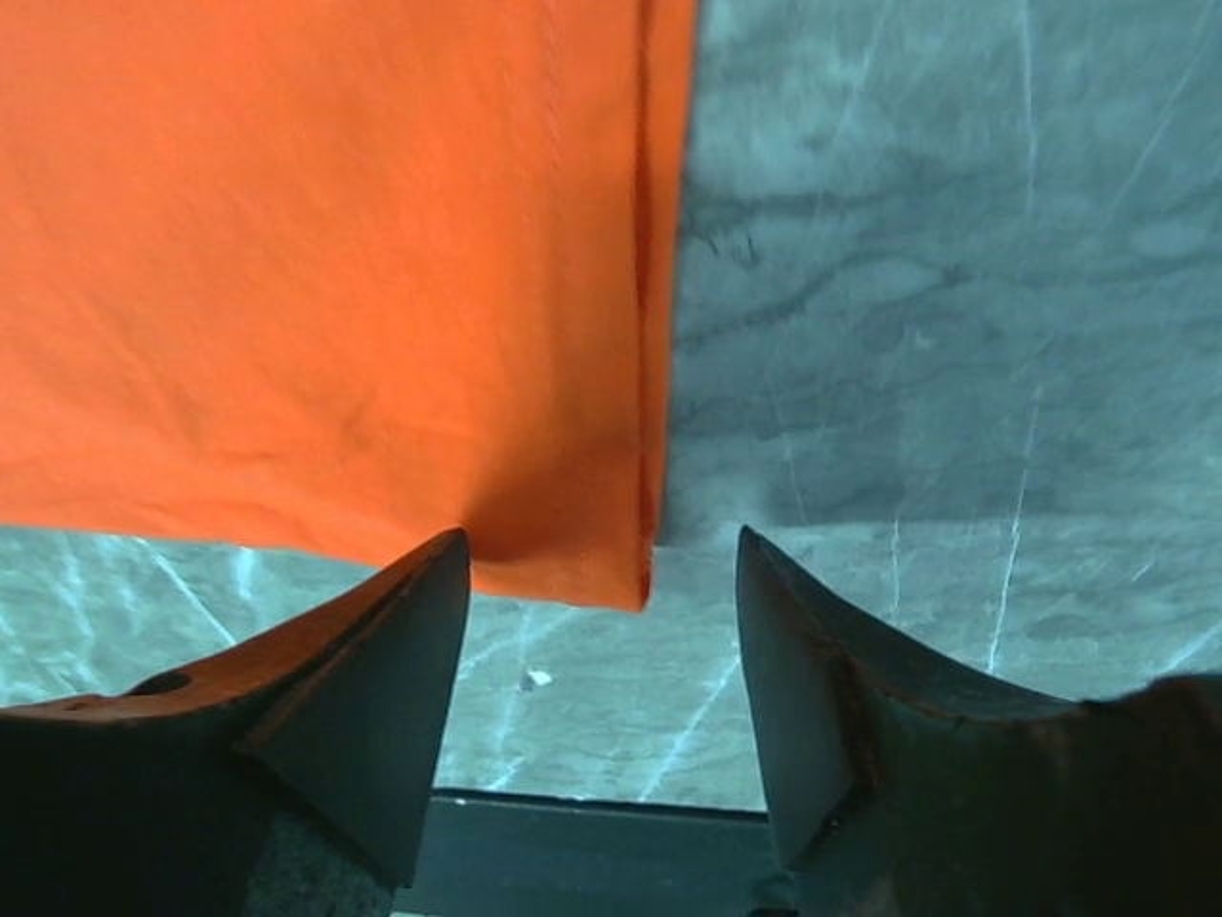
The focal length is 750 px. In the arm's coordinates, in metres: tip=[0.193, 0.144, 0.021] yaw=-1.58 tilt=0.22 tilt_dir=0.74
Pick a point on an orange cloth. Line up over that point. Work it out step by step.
Orange cloth: pixel (337, 256)
Going straight down, the gripper lands at: (607, 516)
Gap right in the image: about -0.046 m
Gap up in the image: about 0.054 m
Image right, in the arm's axes = (cos(yaw), sin(yaw)) = (cos(-1.58), sin(-1.58)) = (-0.009, -1.000)
Image up, in the arm's axes = (-sin(yaw), cos(yaw)) = (1.000, -0.009)
Move = gap right * image right + gap up * image up = -0.046 * (-0.009, -1.000) + 0.054 * (1.000, -0.009) = (0.054, 0.046) m
Target = tip + move = (0.193, 0.144) + (0.054, 0.046) = (0.247, 0.190) m
Length of the move = sqrt(0.054^2 + 0.046^2) = 0.071 m
Lined up already (within 0.02 m)? 0.071 >= 0.02, so no
